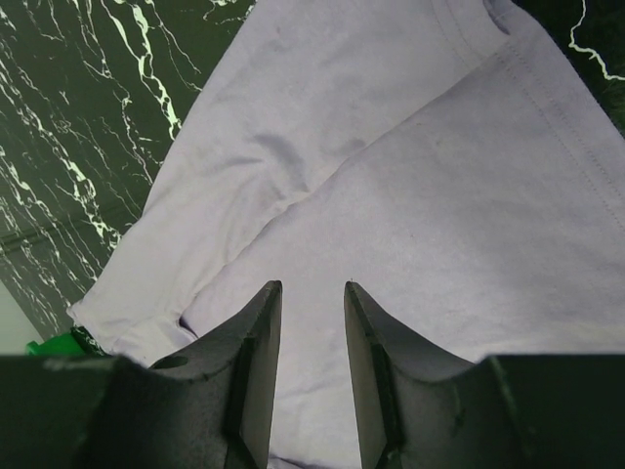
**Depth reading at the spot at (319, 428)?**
36.9 cm

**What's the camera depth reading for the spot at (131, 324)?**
50.9 cm

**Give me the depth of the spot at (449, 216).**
21.9 cm

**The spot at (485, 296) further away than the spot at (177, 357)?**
Yes

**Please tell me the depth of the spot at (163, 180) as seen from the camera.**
34.9 cm

